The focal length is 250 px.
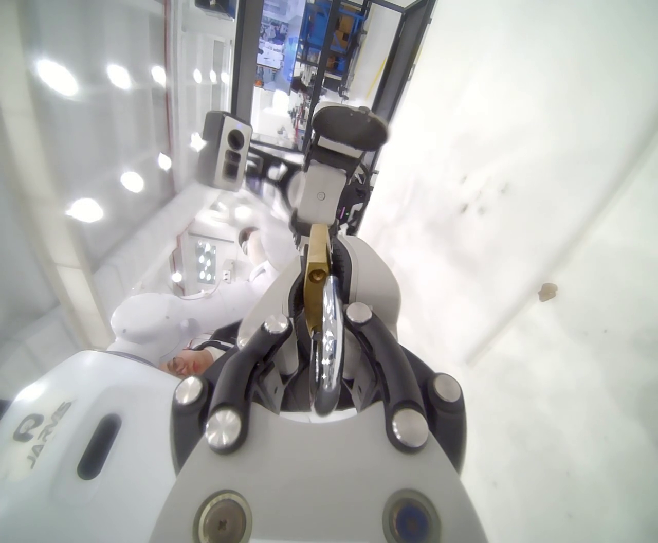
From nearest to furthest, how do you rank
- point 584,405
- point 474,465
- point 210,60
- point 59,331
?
1. point 584,405
2. point 474,465
3. point 59,331
4. point 210,60

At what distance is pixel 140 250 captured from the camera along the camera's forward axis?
4.230m

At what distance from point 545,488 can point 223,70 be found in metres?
5.853

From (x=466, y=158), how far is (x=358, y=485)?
30.6 cm

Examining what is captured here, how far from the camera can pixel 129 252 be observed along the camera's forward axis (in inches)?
160.24

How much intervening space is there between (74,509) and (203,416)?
1.072ft

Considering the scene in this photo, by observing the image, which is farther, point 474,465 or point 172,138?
point 172,138

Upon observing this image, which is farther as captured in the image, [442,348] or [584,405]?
[442,348]

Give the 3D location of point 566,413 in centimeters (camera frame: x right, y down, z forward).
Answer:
(14.8, 9.0, 13.5)

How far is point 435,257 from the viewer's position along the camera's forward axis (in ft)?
0.958

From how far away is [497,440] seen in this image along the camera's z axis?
6.89 inches

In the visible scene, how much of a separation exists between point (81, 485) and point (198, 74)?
18.848 feet

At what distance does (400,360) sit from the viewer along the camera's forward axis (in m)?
0.070

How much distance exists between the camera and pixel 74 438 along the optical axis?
244mm

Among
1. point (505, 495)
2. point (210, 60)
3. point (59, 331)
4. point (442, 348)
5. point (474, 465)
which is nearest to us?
point (505, 495)

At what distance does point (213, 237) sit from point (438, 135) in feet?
18.607

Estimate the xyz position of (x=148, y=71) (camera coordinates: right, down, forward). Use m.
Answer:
(-2.694, -3.012, 3.635)

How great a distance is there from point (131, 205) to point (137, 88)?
1.815 m

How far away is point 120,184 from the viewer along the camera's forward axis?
377.8 cm

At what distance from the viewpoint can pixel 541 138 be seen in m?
0.177

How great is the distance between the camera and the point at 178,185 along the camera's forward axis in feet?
15.852

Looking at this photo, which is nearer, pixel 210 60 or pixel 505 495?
pixel 505 495

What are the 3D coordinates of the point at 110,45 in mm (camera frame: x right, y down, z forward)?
(-2845, -2959, 3007)
